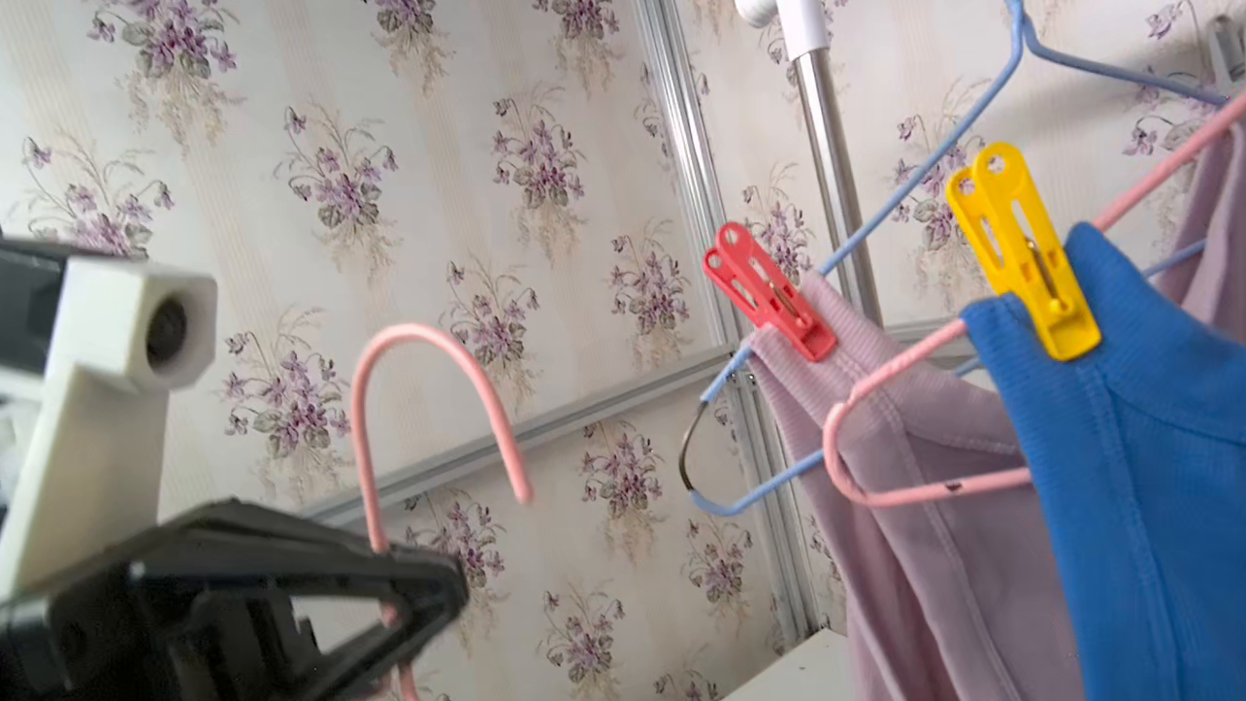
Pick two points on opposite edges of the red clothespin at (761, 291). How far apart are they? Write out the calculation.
Real span ≈ 5.4 cm
Edge pixels: (716, 239), (820, 360)
Span in pixels = √((820 - 716)² + (360 - 239)²) = 160 px
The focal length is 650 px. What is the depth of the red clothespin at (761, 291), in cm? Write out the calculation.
Depth = focal length · real span / span in pixels = 650 · 5.4 / 160 = 21.9 cm
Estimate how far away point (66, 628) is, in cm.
14.9
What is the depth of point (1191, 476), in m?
0.173
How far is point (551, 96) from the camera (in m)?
0.814
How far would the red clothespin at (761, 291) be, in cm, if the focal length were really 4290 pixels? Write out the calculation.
Depth = focal length · real span / span in pixels = 4290 · 5.4 / 160 = 144.8 cm
